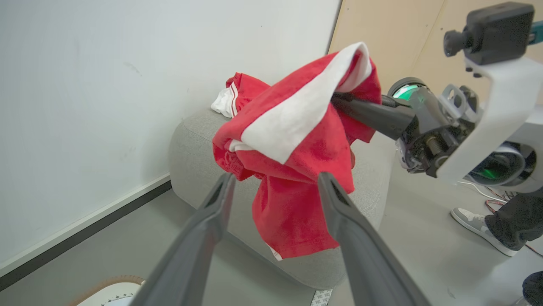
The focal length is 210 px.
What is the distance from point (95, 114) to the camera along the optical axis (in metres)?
0.47

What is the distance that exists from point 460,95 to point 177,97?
2.216 ft

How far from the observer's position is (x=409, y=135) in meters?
0.18

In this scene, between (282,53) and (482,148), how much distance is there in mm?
1081

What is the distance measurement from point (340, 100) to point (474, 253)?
101.8cm

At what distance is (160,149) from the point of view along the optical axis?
2.210 ft

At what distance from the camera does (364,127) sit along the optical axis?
0.625 ft

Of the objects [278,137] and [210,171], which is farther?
[210,171]

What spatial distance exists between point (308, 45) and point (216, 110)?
99.8 cm

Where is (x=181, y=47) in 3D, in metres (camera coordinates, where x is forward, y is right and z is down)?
(0.584, -0.259, -0.328)

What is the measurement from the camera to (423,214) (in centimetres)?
90.6

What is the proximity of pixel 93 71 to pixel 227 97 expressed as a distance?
11.87 inches

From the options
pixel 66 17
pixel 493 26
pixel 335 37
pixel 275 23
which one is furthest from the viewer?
pixel 335 37

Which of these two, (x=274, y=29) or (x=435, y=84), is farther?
(x=435, y=84)

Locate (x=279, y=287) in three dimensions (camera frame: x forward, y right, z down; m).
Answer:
(0.556, 0.020, 0.339)

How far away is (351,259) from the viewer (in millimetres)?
69

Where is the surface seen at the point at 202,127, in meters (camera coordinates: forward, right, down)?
(0.520, -0.175, -0.087)

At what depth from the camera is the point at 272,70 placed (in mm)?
1046

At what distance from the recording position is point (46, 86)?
375mm

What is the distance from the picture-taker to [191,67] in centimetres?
64.3

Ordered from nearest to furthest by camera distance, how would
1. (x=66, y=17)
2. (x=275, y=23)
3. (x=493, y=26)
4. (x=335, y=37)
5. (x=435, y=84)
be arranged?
(x=493, y=26) < (x=66, y=17) < (x=275, y=23) < (x=435, y=84) < (x=335, y=37)

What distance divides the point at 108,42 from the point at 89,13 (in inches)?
2.37

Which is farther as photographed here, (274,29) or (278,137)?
(274,29)
